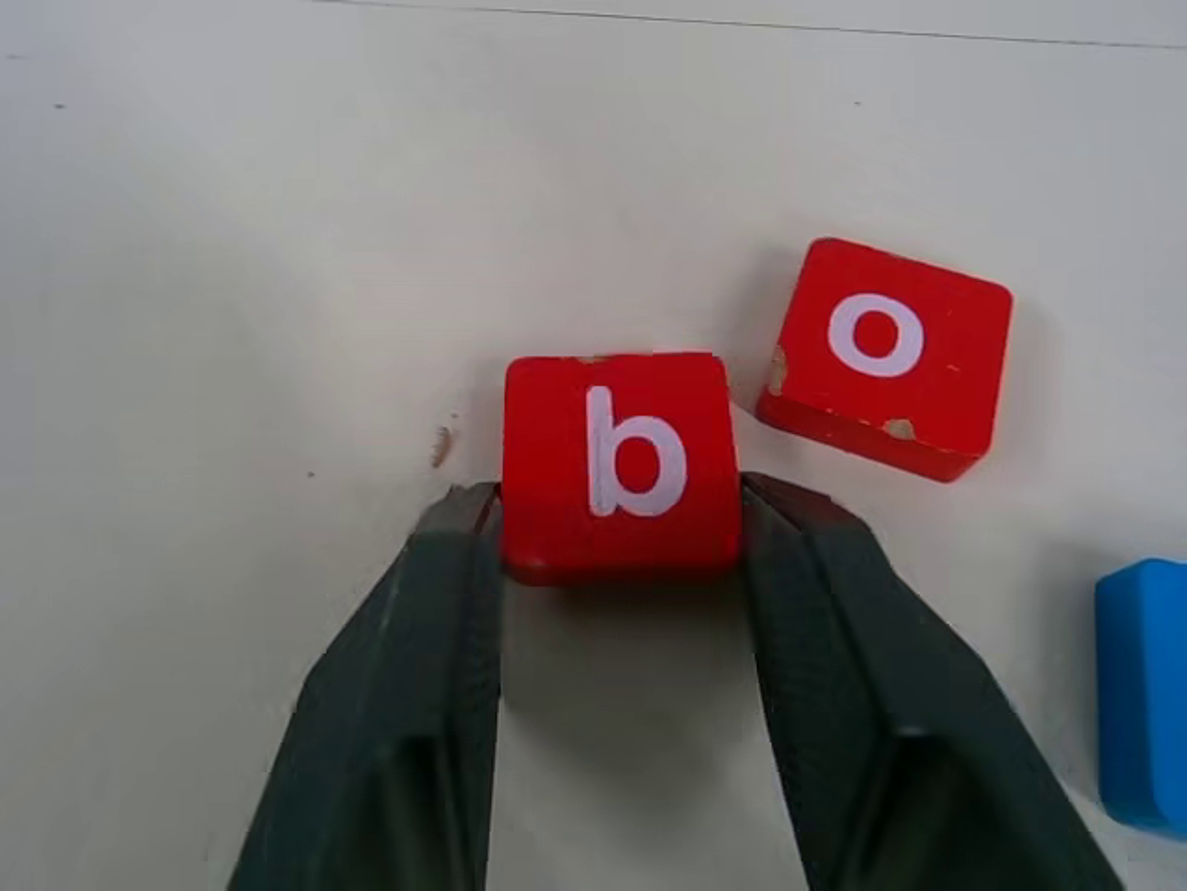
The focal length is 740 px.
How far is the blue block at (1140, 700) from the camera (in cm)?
8.9
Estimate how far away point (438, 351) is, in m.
0.121
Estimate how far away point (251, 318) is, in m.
0.124
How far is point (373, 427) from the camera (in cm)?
11.6
